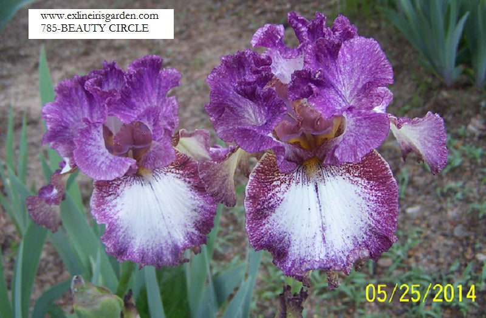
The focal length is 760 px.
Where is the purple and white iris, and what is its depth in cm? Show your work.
Position in the image: (318, 143)
Edges: (288, 14), (347, 272)
Span in the image = √((347 - 288)² + (272 - 14)²) = 265 px
True span ≈ 15.7 cm
Depth = focal length × true span / span in the image = 760 × 15.7 / 265 = 45.0 cm
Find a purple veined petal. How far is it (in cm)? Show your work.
Position in the image: (321, 213)
Edges: (246, 219), (398, 208)
Span in the image = √((398 - 246)² + (219 - 208)²) = 152 px
True span ≈ 9.0 cm
Depth = focal length × true span / span in the image = 760 × 9.0 / 152 = 45.0 cm
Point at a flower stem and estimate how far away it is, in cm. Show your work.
Position in the image: (124, 278)
Edges: (119, 297), (129, 261)
Span in the image = √((129 - 119)² + (297 - 261)²) = 37 px
True span ≈ 2.5 cm
Depth = focal length × true span / span in the image = 760 × 2.5 / 37 = 51.4 cm
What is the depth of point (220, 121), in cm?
45.6
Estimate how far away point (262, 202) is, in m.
0.452
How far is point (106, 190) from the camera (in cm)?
46.9
